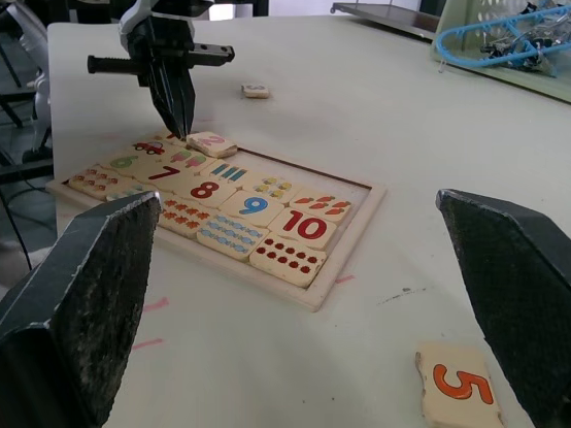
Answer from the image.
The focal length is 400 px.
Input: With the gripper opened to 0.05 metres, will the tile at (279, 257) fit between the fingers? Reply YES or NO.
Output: YES
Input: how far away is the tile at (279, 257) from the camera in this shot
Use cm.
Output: 21.9
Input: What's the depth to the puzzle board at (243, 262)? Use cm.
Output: 21.7
